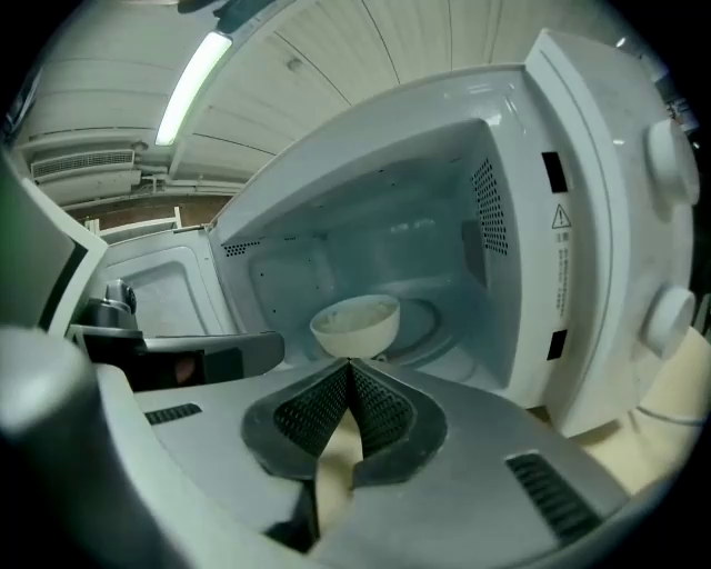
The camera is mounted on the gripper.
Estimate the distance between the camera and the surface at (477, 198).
It's 12.1 cm away.
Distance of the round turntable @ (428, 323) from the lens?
21.4 cm from the camera.
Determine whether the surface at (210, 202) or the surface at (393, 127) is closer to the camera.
Closer: the surface at (393, 127)
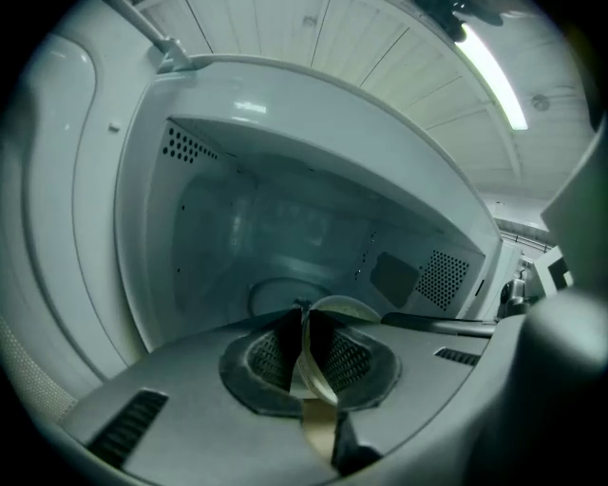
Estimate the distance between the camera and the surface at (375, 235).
It's 31.3 cm away.
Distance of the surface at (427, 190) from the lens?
6.2 cm from the camera.
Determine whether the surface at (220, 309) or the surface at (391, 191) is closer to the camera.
Closer: the surface at (391, 191)
